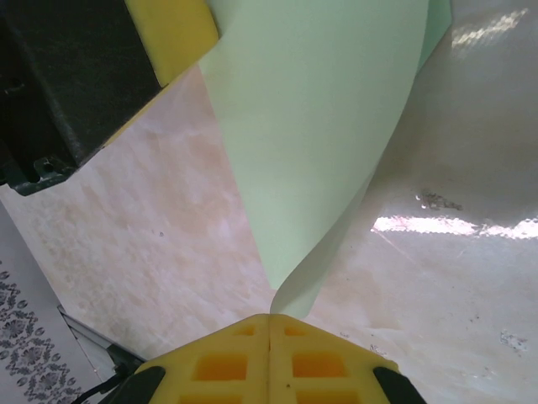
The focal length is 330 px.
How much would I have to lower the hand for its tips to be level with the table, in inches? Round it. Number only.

2

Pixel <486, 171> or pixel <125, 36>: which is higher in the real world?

pixel <125, 36>

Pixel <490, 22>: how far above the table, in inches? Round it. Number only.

0

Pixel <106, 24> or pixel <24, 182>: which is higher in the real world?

pixel <24, 182>

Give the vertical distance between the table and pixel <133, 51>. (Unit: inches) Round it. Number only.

2

